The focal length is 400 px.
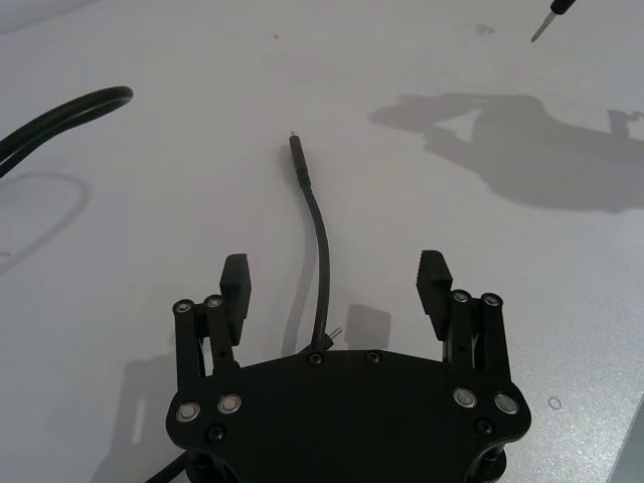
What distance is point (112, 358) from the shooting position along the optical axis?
0.669ft

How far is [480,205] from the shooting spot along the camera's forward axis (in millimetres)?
243

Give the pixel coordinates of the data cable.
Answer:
[316, 207]

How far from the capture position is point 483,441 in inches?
3.46

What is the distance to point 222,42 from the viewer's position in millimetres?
361

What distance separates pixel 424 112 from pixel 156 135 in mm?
202

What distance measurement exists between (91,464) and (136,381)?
0.125 feet

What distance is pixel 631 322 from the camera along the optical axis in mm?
198

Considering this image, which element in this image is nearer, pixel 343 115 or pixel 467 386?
pixel 467 386

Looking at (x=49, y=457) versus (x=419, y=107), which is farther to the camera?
(x=419, y=107)

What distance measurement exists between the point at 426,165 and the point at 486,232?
0.06 meters

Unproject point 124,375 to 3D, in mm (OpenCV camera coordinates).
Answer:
(-100, 67, 200)

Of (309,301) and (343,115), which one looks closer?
(309,301)

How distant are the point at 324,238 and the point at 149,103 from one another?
0.659 ft

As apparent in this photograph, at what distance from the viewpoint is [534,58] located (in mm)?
328

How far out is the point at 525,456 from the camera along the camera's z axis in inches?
6.53

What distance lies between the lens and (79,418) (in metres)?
0.19

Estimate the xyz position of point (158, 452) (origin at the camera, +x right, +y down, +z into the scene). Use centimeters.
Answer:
(-7.4, 9.5, 17.9)
